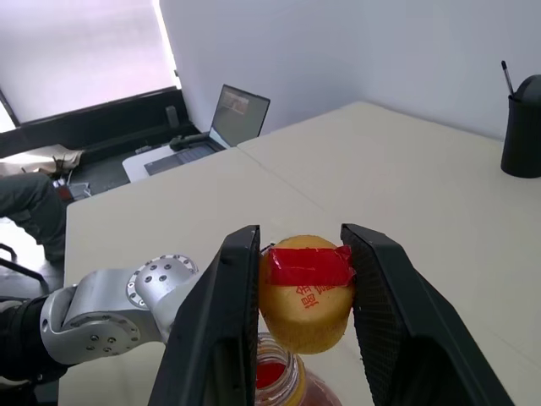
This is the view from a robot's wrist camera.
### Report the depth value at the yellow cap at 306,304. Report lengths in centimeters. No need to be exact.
It's about 8 cm away.

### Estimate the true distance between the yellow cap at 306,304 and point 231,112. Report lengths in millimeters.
Just about 1067 mm.

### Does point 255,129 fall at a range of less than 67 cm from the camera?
No.

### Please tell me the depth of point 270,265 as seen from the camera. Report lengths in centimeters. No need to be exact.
It's roughly 9 cm from the lens.

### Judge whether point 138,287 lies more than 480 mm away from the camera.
No.

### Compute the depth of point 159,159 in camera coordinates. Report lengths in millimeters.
About 1160 mm.

